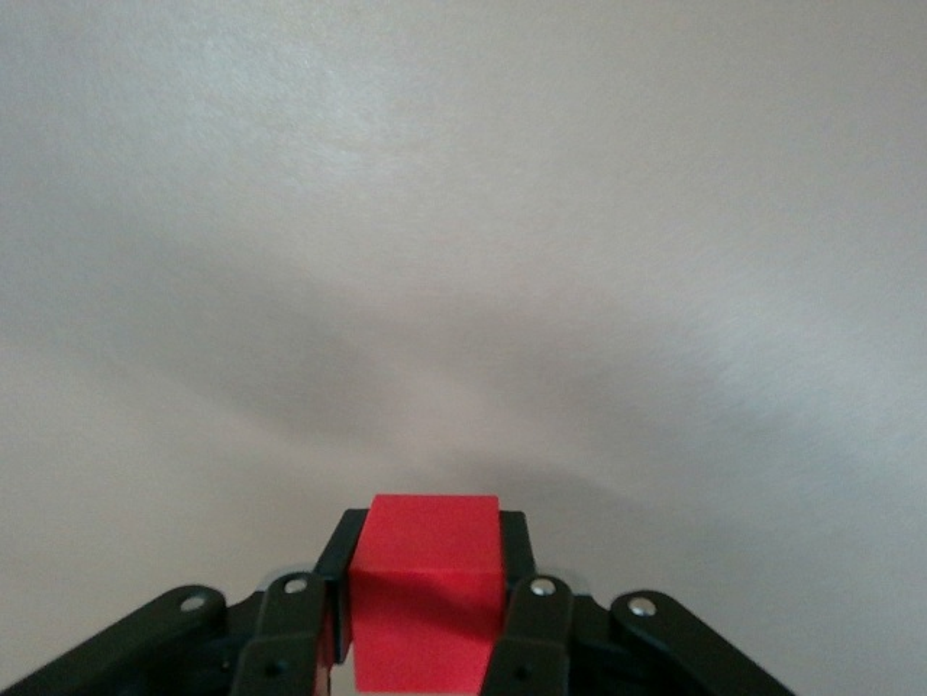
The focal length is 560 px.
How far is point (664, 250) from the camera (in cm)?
21.4
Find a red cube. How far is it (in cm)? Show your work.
Position in the image: (426, 586)
Opposite edges: (351, 593), (503, 593)
Size in pixels = 503 - 351 = 152 px
Real size ~ 3.4 cm
Depth = focal length * real size / size in pixels = 560 * 3.4 / 152 = 12.5 cm
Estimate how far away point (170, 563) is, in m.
0.25
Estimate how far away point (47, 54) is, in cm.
21.2
